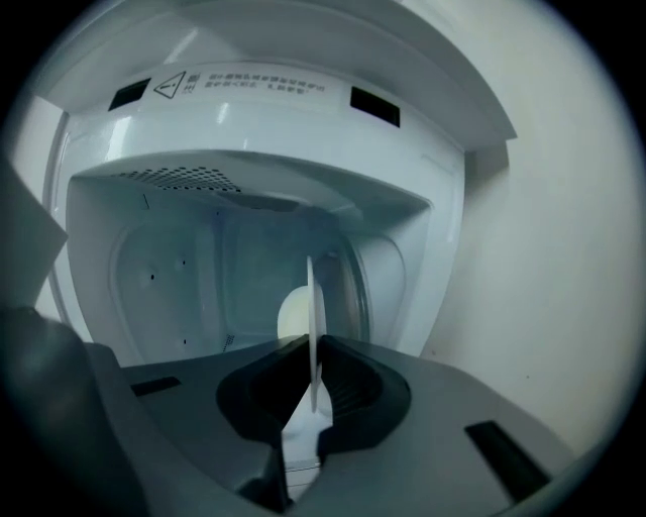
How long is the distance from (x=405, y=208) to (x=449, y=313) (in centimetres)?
8.4

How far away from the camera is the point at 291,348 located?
0.079m

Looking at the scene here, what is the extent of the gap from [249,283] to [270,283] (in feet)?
0.123

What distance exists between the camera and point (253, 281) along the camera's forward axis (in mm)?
264

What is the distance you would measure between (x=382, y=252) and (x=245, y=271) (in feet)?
0.782

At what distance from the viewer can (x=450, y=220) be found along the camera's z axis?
6.7cm

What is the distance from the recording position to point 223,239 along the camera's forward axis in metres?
0.229

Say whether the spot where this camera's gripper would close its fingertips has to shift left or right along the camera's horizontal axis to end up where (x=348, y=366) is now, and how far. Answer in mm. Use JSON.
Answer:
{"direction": "right", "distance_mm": 21}

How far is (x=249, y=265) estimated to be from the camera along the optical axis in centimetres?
25.5

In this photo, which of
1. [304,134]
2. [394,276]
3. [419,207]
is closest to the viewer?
[304,134]

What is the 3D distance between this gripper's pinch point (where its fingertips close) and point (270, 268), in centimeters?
18.6

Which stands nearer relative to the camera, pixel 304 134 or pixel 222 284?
pixel 304 134

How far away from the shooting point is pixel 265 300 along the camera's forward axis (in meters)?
0.279

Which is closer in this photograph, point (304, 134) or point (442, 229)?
point (304, 134)

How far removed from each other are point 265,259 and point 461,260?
26.5 centimetres

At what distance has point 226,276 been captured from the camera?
24.4 cm

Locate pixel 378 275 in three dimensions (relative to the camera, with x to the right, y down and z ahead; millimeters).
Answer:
(40, 13, 108)

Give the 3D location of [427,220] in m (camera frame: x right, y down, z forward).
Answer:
(0.051, -0.018, 0.065)

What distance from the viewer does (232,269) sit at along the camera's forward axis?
247 mm

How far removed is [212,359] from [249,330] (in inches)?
11.24

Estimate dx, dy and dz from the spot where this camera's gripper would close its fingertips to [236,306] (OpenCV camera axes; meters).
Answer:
(-0.162, 0.042, 0.159)

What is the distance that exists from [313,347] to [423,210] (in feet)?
0.349

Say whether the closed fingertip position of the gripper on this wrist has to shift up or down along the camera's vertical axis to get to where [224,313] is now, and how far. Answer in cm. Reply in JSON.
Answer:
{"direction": "down", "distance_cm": 5.3}

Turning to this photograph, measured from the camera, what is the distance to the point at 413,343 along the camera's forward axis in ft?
0.292

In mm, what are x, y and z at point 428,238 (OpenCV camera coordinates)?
(53, -10, 68)

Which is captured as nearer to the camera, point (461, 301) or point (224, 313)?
point (461, 301)

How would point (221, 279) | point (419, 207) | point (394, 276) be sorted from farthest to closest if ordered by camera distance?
point (221, 279) → point (394, 276) → point (419, 207)
